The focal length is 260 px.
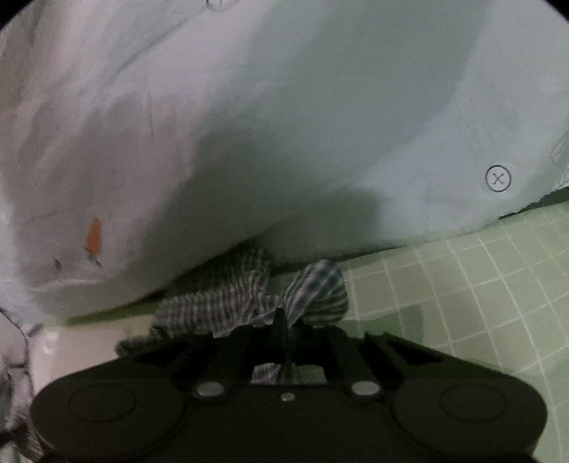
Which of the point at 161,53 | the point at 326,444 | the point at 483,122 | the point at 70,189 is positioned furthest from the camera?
the point at 70,189

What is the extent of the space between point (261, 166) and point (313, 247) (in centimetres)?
10.3

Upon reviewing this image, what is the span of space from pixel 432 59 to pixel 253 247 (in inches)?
9.10

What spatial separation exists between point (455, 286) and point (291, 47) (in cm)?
21.6

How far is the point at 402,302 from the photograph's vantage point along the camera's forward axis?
20.7 cm

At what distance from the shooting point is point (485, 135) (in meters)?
0.167

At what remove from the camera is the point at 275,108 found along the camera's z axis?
15.5cm

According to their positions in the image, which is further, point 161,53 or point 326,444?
point 161,53

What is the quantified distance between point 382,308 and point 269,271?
11.1 cm

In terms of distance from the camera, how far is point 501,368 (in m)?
0.130

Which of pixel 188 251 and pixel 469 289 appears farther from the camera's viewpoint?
pixel 188 251

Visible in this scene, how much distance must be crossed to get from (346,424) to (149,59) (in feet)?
0.672

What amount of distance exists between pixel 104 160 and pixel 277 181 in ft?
0.485

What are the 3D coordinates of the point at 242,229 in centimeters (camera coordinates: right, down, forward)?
(-4.4, -1.5, 23.6)

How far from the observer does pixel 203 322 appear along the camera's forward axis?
234 mm

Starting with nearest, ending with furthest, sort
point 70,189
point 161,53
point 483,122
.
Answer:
point 161,53 < point 483,122 < point 70,189

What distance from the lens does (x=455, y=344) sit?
0.160m

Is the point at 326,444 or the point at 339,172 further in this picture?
the point at 339,172

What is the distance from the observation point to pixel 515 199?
0.632 ft

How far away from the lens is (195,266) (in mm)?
269

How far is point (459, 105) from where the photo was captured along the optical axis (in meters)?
0.158

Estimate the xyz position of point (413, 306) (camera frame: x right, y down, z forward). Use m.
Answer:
(0.100, 0.049, 0.201)

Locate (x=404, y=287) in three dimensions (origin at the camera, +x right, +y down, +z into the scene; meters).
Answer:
(0.098, 0.035, 0.217)
